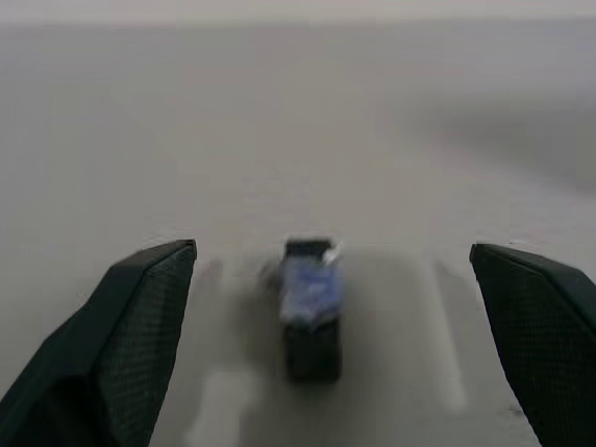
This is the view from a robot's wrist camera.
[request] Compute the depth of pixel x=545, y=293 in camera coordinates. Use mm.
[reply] 71 millimetres
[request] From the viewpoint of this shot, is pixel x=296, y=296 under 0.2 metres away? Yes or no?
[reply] yes
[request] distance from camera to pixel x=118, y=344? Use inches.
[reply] 2.5 inches
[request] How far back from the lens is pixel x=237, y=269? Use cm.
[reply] 12.6 centimetres
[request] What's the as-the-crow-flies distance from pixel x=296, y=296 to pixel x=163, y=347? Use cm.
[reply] 3.3 centimetres
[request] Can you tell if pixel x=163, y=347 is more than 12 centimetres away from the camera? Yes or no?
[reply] no
